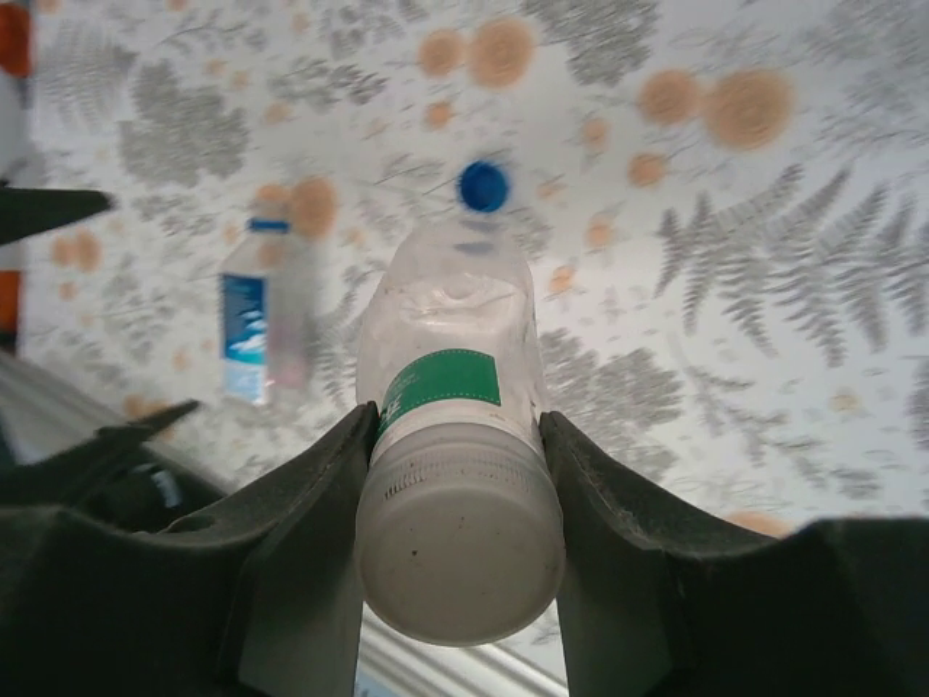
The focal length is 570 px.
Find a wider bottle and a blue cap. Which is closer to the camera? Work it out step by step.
Wider bottle: pixel (459, 543), depth ≈ 10.3 cm
Blue cap: pixel (482, 182), depth ≈ 35.5 cm
Depths: 10.3 < 35.5
Closer: wider bottle
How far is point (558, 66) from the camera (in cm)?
33.3
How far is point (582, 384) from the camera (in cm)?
35.2
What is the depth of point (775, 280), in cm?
29.9
